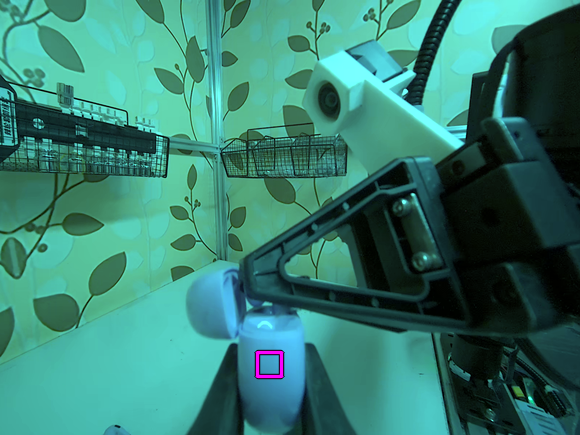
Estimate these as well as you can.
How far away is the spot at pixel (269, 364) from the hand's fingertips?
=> Measured from the fingertips, the spot at pixel (269, 364) is 1.3 inches away.
